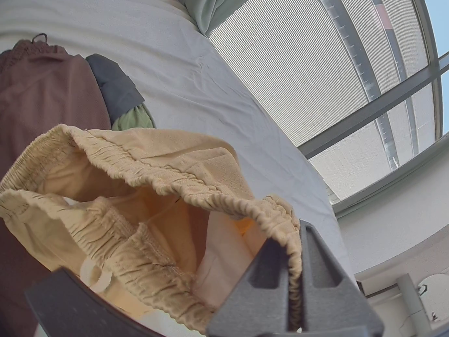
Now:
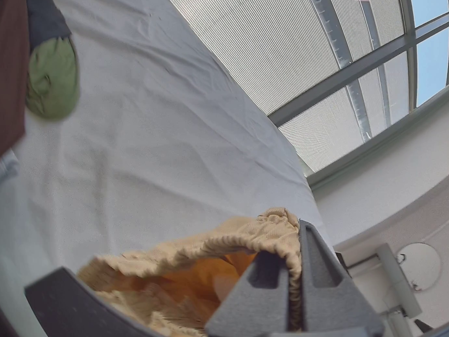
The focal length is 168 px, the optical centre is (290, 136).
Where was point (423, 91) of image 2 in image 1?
[448, 119]
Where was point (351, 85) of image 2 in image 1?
[380, 118]
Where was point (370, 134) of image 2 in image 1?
[397, 163]
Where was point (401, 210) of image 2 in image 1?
[425, 240]
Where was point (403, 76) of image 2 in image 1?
[429, 105]
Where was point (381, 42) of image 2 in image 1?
[407, 73]
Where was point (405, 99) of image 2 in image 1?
[431, 127]
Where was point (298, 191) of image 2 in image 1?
[325, 221]
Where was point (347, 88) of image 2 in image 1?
[376, 120]
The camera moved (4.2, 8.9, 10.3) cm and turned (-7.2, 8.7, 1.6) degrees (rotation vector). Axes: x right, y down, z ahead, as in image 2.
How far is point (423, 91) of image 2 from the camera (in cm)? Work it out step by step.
Same point in image 1: (448, 119)
Lens distortion: too large to triangulate
Depth ≈ 184.0 cm
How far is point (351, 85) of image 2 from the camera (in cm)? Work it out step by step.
Same point in image 1: (380, 118)
Lens distortion: too large to triangulate
Depth ≈ 146.7 cm
